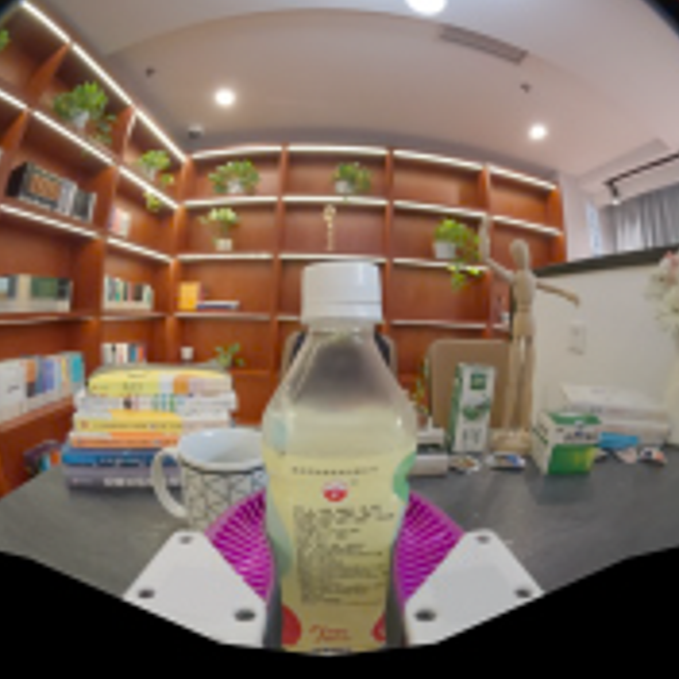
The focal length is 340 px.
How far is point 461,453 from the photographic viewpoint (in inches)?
18.27

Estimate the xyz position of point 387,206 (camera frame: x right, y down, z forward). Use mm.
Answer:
(358, -979, 2331)

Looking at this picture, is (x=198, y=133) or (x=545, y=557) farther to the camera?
(x=198, y=133)

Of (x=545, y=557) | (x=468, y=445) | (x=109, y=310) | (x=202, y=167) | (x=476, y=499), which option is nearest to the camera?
(x=545, y=557)

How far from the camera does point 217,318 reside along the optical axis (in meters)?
2.508

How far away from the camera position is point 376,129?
2245 mm

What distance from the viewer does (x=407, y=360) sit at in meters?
2.570

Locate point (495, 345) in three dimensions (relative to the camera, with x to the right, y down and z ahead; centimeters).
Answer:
(56.6, 1.8, 113.0)

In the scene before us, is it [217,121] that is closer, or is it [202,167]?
[217,121]

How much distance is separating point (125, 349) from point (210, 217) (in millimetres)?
1183

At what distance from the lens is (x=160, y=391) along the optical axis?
0.388 m

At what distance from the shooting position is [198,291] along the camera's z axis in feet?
7.835

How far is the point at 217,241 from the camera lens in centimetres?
235.2

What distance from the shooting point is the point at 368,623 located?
0.321 ft

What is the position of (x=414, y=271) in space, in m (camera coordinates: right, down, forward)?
(0.579, -0.520, 2.516)

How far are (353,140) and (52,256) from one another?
88.53 inches

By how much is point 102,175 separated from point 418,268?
2.281 meters

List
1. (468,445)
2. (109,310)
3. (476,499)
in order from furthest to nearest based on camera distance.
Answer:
(109,310) → (468,445) → (476,499)

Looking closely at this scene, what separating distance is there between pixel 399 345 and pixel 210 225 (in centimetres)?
176.0

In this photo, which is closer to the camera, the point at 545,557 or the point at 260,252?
the point at 545,557

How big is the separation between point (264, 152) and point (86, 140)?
58.15 inches

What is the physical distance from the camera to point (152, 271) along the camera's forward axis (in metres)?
2.306

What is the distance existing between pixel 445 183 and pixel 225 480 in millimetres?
2852
